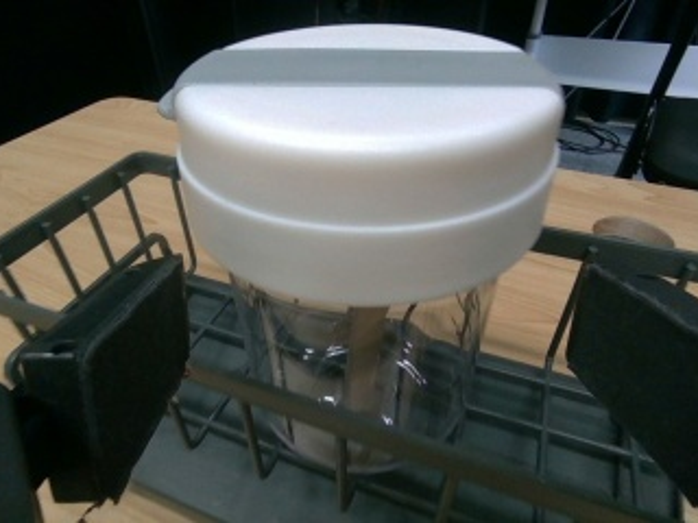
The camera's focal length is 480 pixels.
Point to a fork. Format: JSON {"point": null}
